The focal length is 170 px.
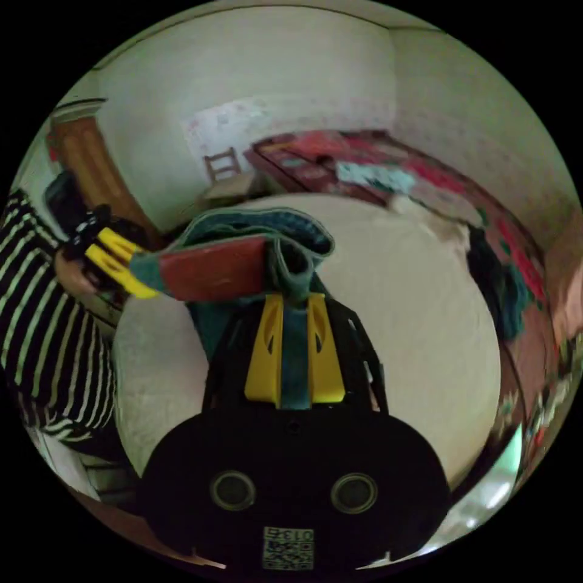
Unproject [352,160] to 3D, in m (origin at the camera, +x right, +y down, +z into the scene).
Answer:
(0.405, -0.927, 0.905)

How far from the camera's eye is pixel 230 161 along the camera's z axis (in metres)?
1.363

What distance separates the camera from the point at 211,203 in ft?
4.455

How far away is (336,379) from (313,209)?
537mm

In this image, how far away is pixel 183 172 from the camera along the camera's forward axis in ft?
4.199

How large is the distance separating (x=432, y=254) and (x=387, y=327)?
0.895ft

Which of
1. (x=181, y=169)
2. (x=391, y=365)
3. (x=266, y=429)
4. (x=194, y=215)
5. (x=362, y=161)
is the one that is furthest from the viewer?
(x=194, y=215)

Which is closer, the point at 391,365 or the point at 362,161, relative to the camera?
the point at 391,365

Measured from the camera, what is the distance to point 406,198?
0.556 meters

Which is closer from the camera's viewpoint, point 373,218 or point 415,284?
point 415,284

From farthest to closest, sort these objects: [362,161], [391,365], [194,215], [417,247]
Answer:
1. [194,215]
2. [362,161]
3. [417,247]
4. [391,365]

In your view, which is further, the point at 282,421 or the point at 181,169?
the point at 181,169

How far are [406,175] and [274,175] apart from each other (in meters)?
0.840

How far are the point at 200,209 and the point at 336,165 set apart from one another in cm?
161.9

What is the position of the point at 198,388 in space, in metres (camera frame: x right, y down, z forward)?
(-0.183, 0.179, 0.272)

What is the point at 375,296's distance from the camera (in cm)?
32.9

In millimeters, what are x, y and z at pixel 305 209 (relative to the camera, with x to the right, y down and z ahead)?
(40, -276, 503)

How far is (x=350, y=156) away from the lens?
95.4cm

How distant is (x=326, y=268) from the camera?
0.377 meters

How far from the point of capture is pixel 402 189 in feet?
2.050

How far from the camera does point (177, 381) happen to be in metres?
0.284

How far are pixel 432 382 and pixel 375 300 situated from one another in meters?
0.199

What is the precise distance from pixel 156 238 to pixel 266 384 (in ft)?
7.523
